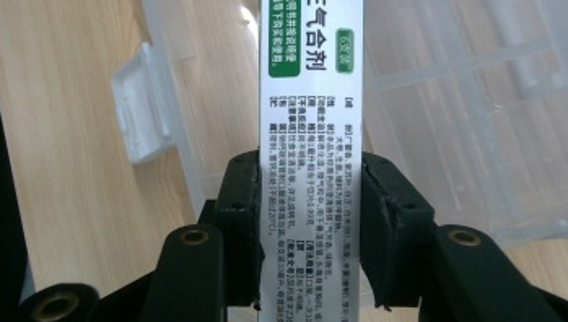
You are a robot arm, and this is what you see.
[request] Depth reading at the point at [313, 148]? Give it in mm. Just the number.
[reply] 94
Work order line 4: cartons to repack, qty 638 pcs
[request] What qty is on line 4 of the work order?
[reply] 638 pcs
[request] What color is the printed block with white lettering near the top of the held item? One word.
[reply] Green
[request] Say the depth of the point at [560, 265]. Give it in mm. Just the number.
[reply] 334
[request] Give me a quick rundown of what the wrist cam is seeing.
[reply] A black two-finger gripper is holding a slim white box with green accents and Chinese text. Behind it are clear plastic containers on a light wood-grain surface.
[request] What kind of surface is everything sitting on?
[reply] A light wood-grain surface
